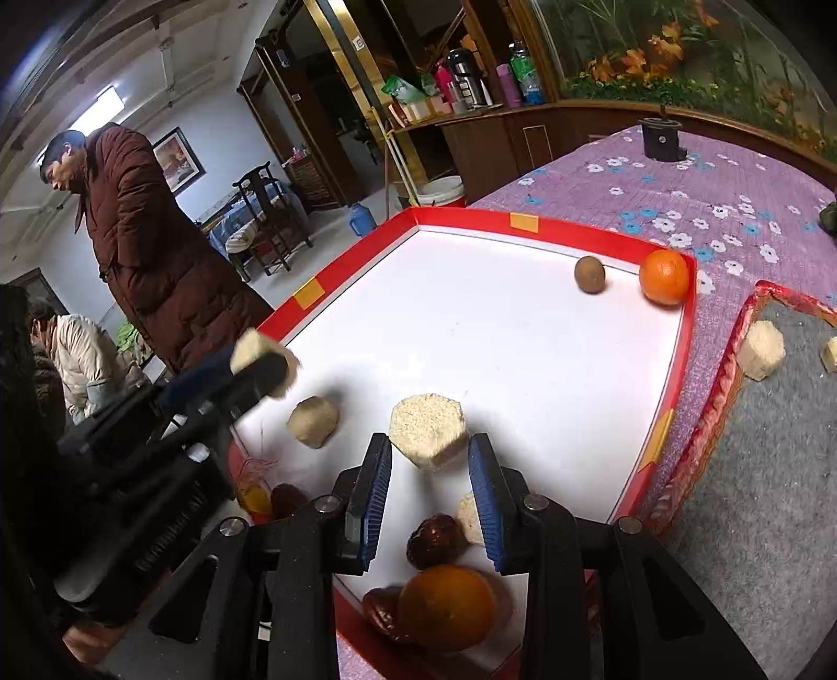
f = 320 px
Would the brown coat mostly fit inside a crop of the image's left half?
yes
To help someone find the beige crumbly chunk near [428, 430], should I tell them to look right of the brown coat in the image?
yes
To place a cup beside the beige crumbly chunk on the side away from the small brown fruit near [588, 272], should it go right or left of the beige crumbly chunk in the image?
left
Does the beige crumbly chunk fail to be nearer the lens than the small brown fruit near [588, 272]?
no
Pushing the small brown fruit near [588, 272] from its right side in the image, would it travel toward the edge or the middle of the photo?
the middle
